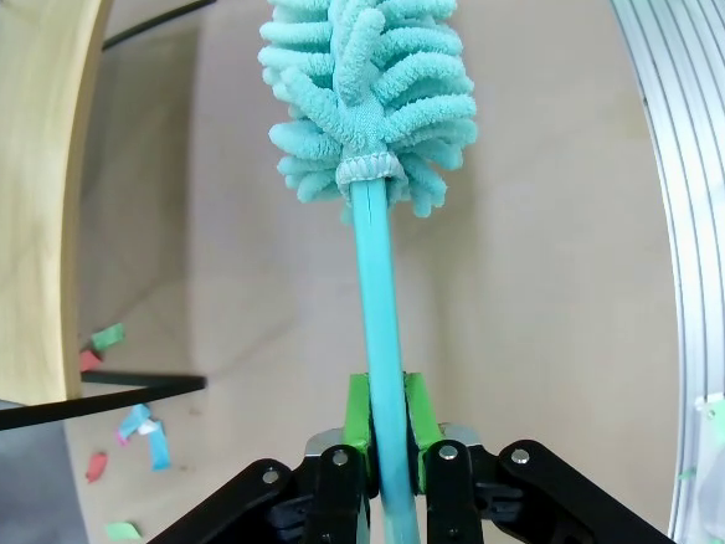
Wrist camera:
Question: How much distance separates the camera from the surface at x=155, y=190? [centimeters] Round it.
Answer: 40 centimeters

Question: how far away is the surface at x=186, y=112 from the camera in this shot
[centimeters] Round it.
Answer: 41 centimeters

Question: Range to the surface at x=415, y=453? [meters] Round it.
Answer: 0.12 meters

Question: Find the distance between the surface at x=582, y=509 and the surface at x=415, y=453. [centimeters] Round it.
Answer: 5 centimeters

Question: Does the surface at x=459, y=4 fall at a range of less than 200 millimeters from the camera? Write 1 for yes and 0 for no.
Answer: 0

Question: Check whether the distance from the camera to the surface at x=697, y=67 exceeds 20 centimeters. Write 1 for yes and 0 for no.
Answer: 1

